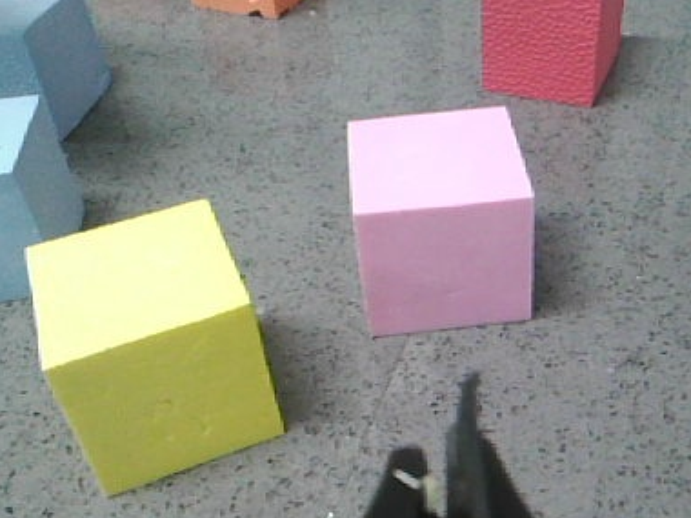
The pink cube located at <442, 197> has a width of 6.1 cm.
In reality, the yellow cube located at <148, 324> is 6.0 cm wide.
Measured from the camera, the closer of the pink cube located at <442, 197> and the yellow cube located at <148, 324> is the yellow cube.
